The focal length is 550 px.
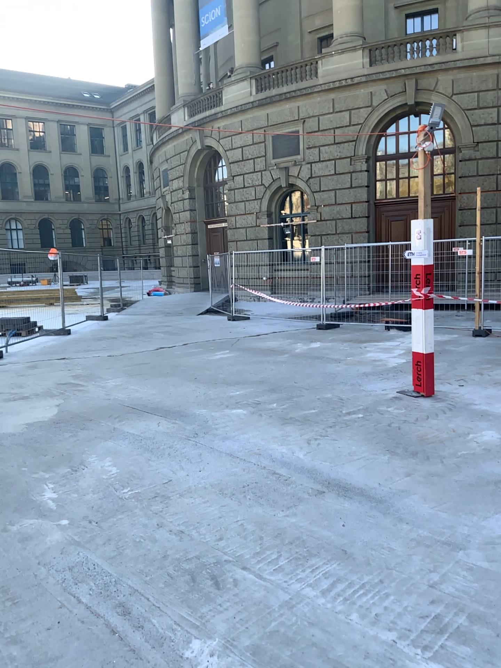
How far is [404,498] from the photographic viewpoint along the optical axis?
3680 millimetres

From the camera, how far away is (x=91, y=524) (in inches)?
134

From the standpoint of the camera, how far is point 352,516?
11.3 ft

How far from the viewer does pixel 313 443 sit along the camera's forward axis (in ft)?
15.7

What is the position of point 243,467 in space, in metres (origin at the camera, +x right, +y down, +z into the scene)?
(-0.05, 1.09, 4.30)

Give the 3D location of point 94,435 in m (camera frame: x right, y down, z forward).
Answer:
(-1.39, 0.98, 4.97)

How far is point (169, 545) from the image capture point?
3127 mm

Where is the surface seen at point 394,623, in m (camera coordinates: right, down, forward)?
(0.63, 1.30, 2.43)

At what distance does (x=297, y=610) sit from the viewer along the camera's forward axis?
8.29 ft

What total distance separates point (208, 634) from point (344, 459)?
2.26 metres

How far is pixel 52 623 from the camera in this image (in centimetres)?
246

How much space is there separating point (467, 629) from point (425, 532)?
2.77 ft

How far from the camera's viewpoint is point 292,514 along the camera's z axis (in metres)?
3.49

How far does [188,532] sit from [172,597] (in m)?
0.64

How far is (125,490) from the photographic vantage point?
3881 millimetres
